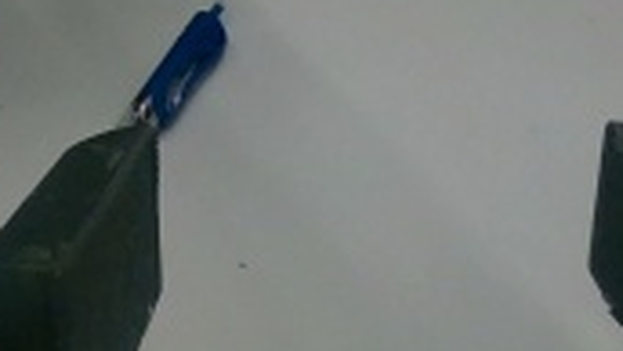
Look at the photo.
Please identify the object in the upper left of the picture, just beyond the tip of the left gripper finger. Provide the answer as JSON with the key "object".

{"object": "blue pen"}

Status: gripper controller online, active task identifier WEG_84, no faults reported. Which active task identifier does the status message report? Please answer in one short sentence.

The active task identifier is WEG_84.

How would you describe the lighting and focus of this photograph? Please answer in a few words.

Dim lighting, slightly blurry.

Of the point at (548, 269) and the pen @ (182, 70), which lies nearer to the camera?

the point at (548, 269)

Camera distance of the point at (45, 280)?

66 millimetres

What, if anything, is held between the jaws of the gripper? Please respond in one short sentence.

Nothing is held between the jaws of the gripper.

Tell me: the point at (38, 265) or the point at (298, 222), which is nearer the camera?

the point at (38, 265)

